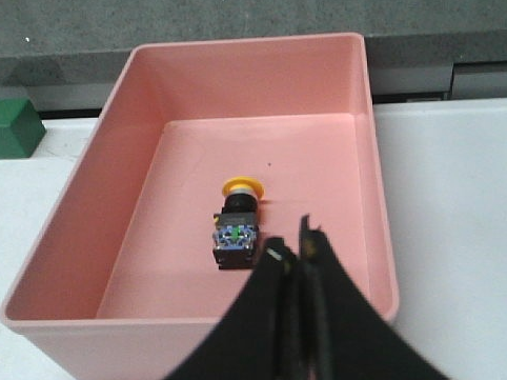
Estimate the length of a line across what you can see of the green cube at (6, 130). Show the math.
Real span: about 6.5 cm
Edges: (5, 99), (8, 158)
Apparent span = sqrt((8 - 5)^2 + (158 - 99)^2) = 59 px
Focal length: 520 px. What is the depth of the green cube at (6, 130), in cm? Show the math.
Depth = focal length * real span / apparent span = 520 * 6.5 / 59 = 57.3 cm
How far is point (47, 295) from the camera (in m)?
0.35
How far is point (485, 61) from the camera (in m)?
0.55
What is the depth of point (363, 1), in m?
0.60
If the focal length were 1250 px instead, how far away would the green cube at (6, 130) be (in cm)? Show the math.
Depth = focal length * real span / apparent span = 1250 * 6.5 / 59 = 137.7 cm
